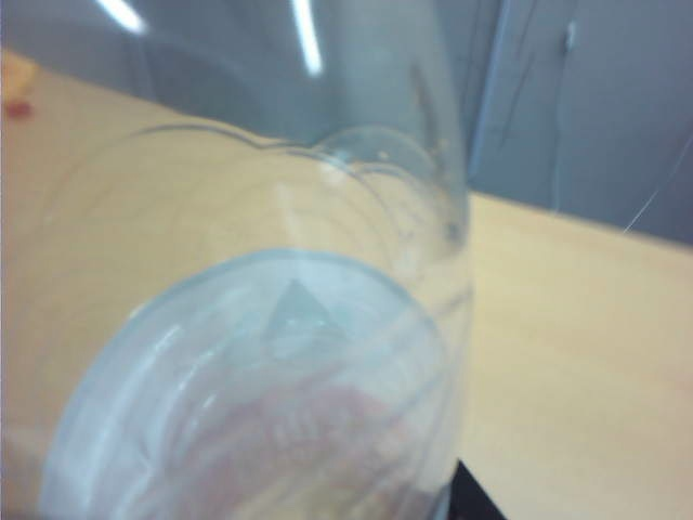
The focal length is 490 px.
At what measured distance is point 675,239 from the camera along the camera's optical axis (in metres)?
1.557

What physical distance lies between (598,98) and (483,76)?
0.348m

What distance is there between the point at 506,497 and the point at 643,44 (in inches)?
57.47

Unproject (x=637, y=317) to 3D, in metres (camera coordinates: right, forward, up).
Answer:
(0.222, 0.386, -0.046)

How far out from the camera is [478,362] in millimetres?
349

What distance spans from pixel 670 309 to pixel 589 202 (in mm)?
1366

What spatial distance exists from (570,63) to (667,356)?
1.330 metres

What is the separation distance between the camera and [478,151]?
1.728m

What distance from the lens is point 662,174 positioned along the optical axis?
1475mm

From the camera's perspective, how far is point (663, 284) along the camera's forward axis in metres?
0.419

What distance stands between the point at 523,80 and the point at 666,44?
379 millimetres

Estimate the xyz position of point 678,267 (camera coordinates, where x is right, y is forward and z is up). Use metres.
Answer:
(0.289, 0.438, -0.008)

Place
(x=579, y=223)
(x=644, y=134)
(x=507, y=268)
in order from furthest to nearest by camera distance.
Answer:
(x=644, y=134)
(x=579, y=223)
(x=507, y=268)

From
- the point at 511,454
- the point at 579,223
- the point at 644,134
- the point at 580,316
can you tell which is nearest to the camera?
the point at 511,454

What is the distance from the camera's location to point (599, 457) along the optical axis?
292 millimetres

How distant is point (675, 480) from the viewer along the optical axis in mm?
280

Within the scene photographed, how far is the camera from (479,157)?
1739mm

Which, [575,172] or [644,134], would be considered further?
[575,172]

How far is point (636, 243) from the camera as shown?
1.533 feet

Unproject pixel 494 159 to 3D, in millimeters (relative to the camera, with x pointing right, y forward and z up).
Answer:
(493, 1718, 344)

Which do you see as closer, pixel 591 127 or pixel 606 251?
pixel 606 251

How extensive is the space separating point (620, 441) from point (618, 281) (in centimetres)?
16.5

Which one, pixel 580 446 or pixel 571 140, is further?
pixel 571 140
